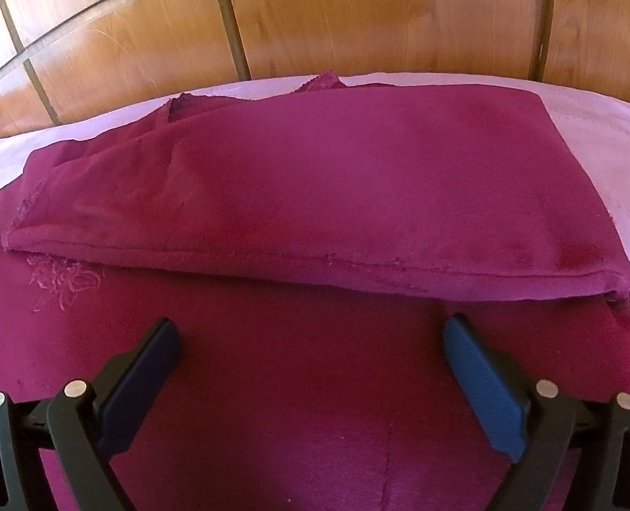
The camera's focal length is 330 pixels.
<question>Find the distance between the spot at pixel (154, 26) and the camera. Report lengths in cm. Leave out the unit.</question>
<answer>30.6</answer>
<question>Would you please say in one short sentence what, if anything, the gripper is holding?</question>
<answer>The gripper's fingers are open and are not holding anything.</answer>
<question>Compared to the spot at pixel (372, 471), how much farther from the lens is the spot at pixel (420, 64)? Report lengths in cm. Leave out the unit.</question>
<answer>24.8</answer>
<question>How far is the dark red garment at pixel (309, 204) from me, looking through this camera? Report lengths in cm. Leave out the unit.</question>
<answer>12.7</answer>
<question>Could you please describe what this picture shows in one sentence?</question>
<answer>A folded dark red cloth item lies on a pale pink cloth in front of a brown panelled surface, with two open gripper fingers reaching in from the bottom.</answer>
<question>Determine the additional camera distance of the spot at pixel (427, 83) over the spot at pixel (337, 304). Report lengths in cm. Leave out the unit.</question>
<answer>16.7</answer>
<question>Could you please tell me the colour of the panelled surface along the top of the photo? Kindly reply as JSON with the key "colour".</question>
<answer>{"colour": "brown"}</answer>
